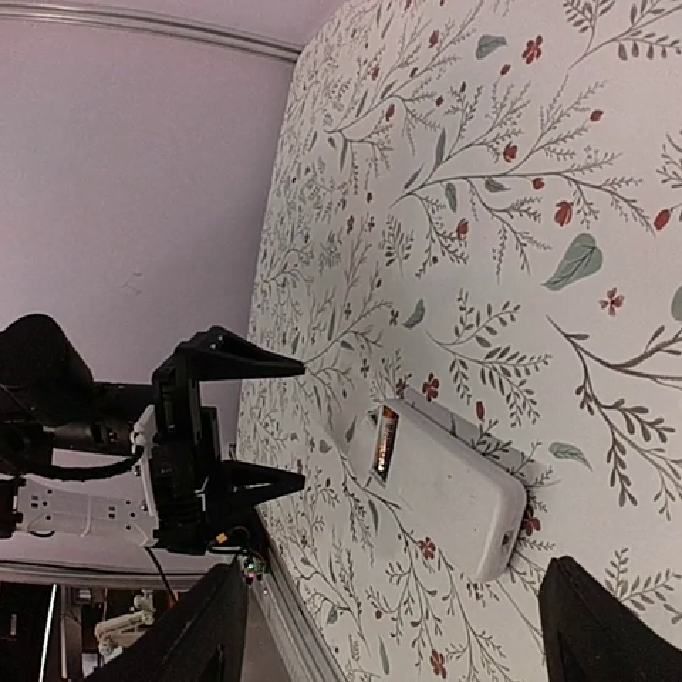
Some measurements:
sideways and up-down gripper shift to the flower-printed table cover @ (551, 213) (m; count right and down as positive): 0.07, -0.05
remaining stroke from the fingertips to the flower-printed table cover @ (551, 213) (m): 0.15
